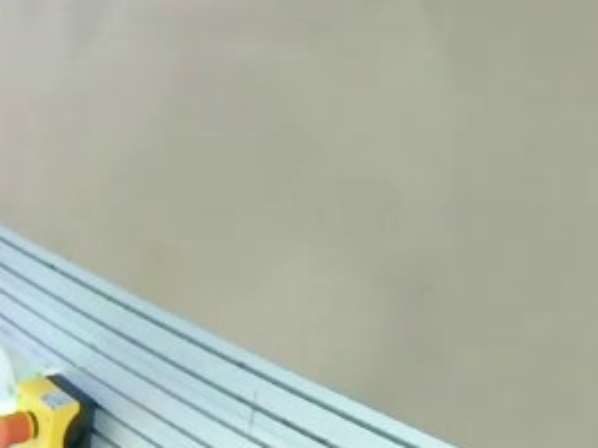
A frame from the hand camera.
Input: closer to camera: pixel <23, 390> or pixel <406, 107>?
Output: Pixel <406, 107>
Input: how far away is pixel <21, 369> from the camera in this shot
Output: Approximately 94.3 centimeters
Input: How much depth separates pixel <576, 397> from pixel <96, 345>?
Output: Approximately 46.5 centimeters
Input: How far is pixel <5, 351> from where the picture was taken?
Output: Approximately 95.9 centimeters
